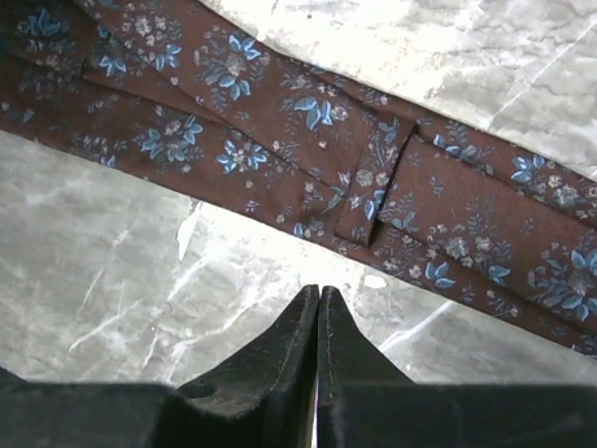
- Farther one, the surface at (122, 259) or the surface at (558, 230)?
- The surface at (122, 259)
- The surface at (524, 182) and the surface at (305, 390): which of them is farther from the lens?
- The surface at (524, 182)
- Give an estimate of the distance between the surface at (584, 55) and the surface at (524, 182). Roughly is fine.
- 0.05 m
- Which has the lower depth value, the surface at (260, 388) or the surface at (584, 55)?
- The surface at (260, 388)
